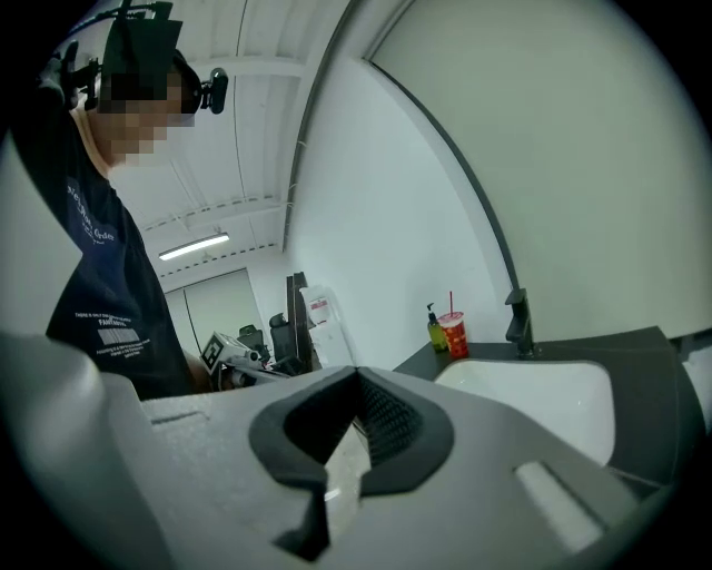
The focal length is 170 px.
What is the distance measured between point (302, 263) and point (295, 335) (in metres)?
1.303

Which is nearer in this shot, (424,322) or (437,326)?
(437,326)

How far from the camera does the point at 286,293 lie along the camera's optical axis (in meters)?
2.764

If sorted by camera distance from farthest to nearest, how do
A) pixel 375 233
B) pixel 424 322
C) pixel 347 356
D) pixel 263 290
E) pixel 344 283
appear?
pixel 263 290
pixel 347 356
pixel 344 283
pixel 375 233
pixel 424 322

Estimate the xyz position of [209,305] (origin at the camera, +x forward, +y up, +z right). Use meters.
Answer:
(3.135, -0.488, -3.436)

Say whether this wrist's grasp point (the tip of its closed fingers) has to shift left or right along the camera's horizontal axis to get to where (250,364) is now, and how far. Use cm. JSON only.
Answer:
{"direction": "left", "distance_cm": 19.0}

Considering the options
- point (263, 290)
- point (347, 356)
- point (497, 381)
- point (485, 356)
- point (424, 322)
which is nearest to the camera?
point (497, 381)

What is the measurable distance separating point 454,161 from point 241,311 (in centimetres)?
440.5

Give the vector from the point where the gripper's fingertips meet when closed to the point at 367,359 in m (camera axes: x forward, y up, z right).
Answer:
(1.415, -0.657, 0.098)

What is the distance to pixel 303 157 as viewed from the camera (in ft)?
5.037

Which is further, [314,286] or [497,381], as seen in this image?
[314,286]

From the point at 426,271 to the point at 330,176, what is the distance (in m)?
1.034

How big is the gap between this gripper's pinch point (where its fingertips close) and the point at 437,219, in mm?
642

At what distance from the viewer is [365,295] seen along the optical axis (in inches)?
48.34

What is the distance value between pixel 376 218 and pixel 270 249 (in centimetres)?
377.7

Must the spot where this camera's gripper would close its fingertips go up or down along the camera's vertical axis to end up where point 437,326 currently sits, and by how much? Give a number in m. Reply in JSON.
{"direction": "down", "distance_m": 0.096}

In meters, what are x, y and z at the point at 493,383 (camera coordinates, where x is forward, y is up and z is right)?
(0.311, -0.244, 0.333)

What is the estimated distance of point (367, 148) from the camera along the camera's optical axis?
2.490 feet

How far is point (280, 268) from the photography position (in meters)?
3.896

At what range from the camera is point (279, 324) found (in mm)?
2043

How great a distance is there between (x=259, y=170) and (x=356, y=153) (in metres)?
1.569

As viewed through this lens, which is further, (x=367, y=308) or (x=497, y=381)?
(x=367, y=308)

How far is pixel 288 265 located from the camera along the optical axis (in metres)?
3.983

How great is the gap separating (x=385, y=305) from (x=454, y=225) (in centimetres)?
64.3

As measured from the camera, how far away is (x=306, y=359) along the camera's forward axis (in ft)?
7.584

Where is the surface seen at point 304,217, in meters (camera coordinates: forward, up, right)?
(2.005, 0.852, -0.686)

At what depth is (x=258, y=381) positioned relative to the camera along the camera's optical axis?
219mm
